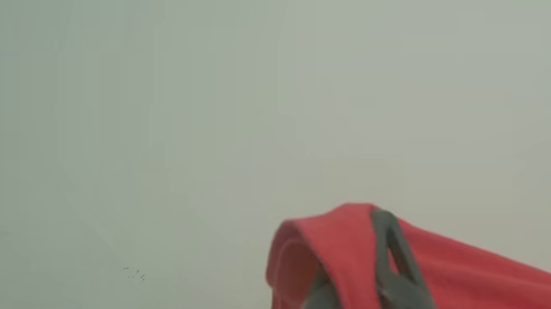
[request] camera to the point at (206, 137) distance pls
Round it. Say it as you would aloud.
[reply] forty-one centimetres
[request] Determine the distance from the pale wall @ (232, 60) to the point at (275, 143). Round it. Say it as you would aloud.
[reply] nine centimetres
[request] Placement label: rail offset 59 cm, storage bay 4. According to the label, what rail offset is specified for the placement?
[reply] 59 cm
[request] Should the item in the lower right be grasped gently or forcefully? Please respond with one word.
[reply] Gently
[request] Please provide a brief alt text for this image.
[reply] Red and grey item before a pale surface
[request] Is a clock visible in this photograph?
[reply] No, there is no clock visible in the photograph.
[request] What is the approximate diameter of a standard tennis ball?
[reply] A standard tennis ball is approximately 6.7 centimetres in diameter.
